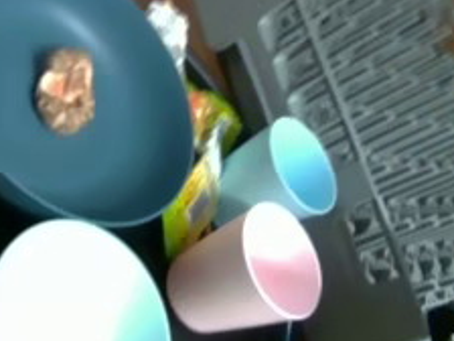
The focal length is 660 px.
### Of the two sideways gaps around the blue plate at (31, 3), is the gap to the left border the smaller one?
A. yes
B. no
A

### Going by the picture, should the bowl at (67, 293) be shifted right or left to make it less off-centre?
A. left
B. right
B

